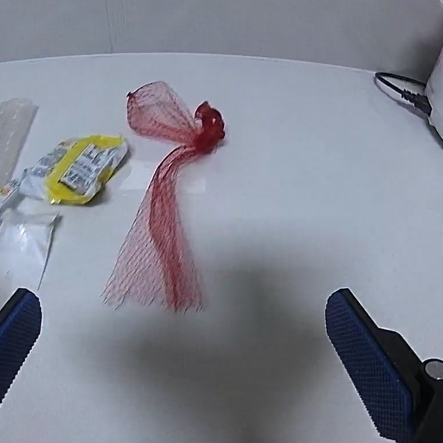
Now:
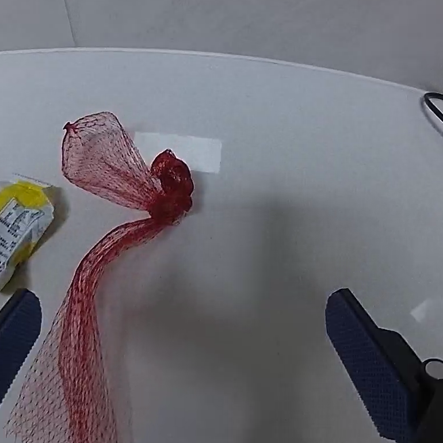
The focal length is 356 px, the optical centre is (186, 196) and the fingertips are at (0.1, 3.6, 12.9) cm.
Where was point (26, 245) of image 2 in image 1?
[108, 170]
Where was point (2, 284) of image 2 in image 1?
[91, 195]
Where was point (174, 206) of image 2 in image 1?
[212, 137]
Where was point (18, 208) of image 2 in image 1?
[97, 148]
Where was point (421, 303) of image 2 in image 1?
[398, 209]
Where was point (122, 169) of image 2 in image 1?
[172, 118]
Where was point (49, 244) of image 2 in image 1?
[122, 170]
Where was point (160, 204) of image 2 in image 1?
[202, 137]
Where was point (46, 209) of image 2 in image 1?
[121, 146]
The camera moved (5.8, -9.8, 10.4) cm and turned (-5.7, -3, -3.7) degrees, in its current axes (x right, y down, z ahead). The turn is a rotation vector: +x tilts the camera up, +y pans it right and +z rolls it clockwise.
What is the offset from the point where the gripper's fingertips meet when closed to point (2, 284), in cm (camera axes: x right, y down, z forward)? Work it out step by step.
Match in image 1: (91, 195)
Lens distortion: too large to triangulate
Depth by eye ~ 21.1 cm
Right of the camera ~ -12.3 cm
Down from the camera ~ 5.9 cm
Offset = (right, down, depth) - fingertips = (-12.3, 5.9, 21.1) - (0.1, 3.6, 12.9) = (-12.4, 2.3, 8.2) cm
Between the fingers? no
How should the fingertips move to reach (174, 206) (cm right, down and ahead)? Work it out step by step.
Match in image 1: (212, 137)
Lens distortion: small
Corrected for the turn = (212, 137) rotated by (5.7, 3, 3.7) degrees = (237, 102)
Shift in y = 102 - 206 = -104 px
Pixels from centre = 102 - 196 = -94 px
Depth = (focal length * move down - pixels from centre * move ahead) / shift = (356 * (-9.8) - (-94) * 10.4) / (-104) = (-3488.8 - (-977.6)) / (-104) = -2511.2 / (-104) = 24.1 cm
Right of the camera = (x - centre x) * depth / focal length = (174 - 186) * 24.1 / 356 = -0.8 cm
Down from the camera = (y - centre y) * depth / focal length = (206 - 196) * 24.1 / 356 = 0.7 cm
Offset = (right, down, depth) - fingertips = (-0.8, 0.7, 24.1) - (0.1, 3.6, 12.9) = (-0.9, -2.9, 11.2) cm
Between the fingers? no
